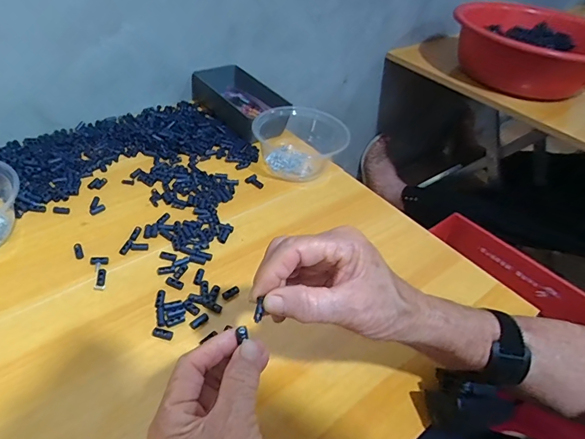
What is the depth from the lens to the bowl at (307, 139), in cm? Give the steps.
Opposite edges: (252, 134), (350, 134)
Real size across the view ≈ 14.9 cm
Apparent size = 350 - 252 = 98 px
Focal length ≈ 390 px
Depth = focal length × real size / apparent size = 390 × 14.9 / 98 = 59.3 cm
